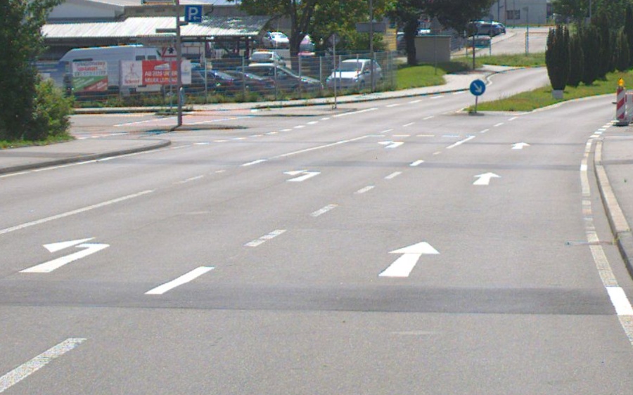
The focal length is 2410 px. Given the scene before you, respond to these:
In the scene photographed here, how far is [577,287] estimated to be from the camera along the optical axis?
61.4 ft

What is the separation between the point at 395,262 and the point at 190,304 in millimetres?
4469

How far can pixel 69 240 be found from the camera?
77.7ft

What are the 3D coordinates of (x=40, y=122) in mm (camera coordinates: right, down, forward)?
(-6617, -1791, 57995)

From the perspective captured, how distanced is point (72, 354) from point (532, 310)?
4160 mm

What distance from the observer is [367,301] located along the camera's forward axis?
17185mm

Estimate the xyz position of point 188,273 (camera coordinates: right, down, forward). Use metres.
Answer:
(-1.05, 0.61, 19.87)

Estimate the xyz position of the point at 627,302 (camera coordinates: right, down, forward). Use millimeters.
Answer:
(2246, 756, 17362)

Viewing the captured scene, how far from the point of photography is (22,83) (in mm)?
56862

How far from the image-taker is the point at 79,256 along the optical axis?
2156 centimetres

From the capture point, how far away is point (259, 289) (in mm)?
18057

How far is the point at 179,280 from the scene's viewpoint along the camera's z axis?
18.7m

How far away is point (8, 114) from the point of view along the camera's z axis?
182ft

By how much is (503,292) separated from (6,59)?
39.8m

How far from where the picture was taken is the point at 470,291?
59.7 feet
